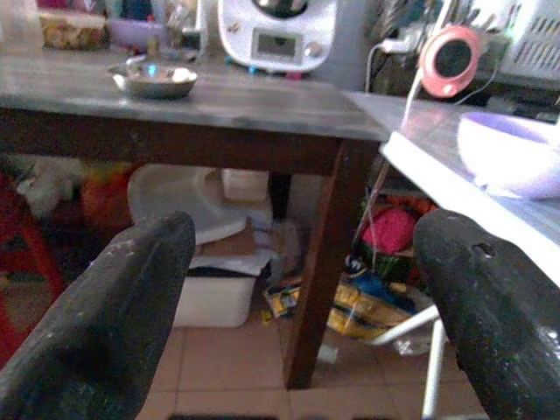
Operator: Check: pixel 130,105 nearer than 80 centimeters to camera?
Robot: yep
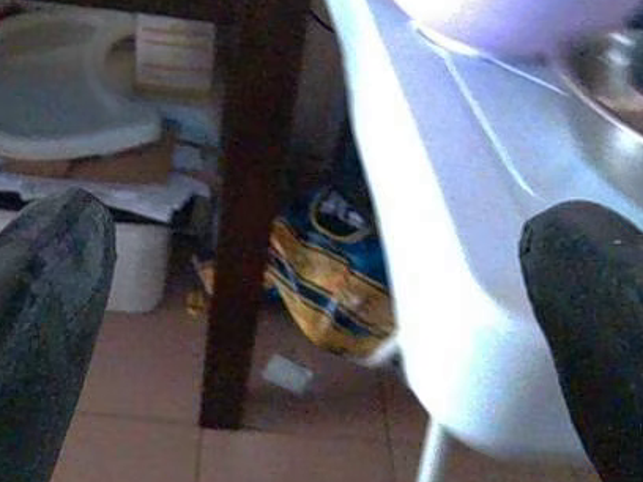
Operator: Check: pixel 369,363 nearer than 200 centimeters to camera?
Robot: yep
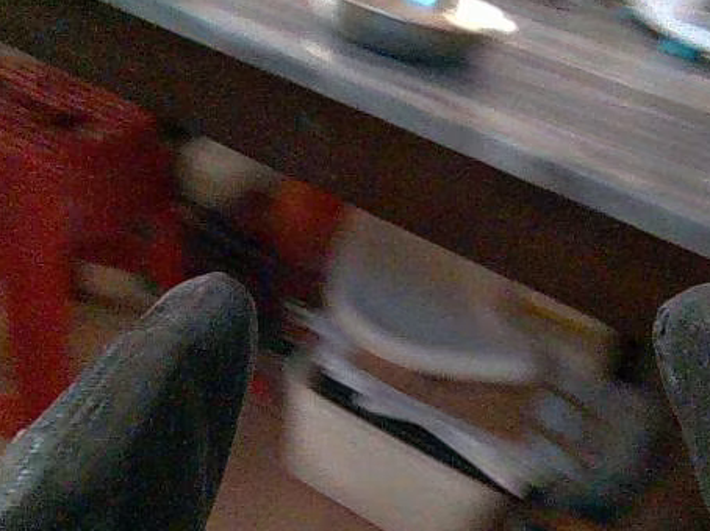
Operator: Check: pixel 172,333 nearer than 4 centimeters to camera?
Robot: nope
